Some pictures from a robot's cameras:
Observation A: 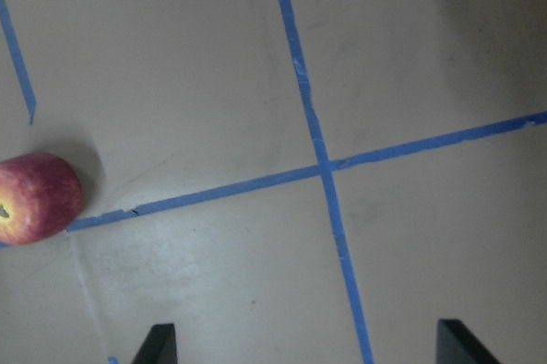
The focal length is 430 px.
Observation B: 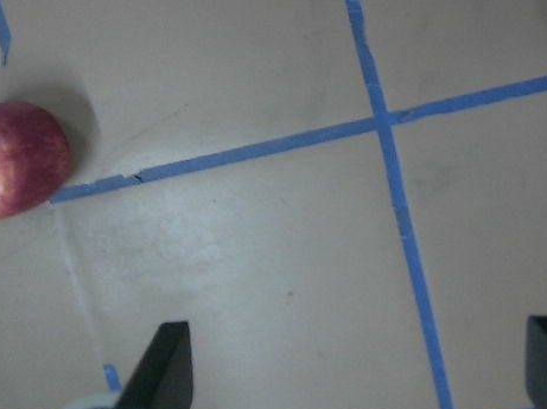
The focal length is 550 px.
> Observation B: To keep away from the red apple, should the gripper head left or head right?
Right.
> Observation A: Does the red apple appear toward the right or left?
Left.
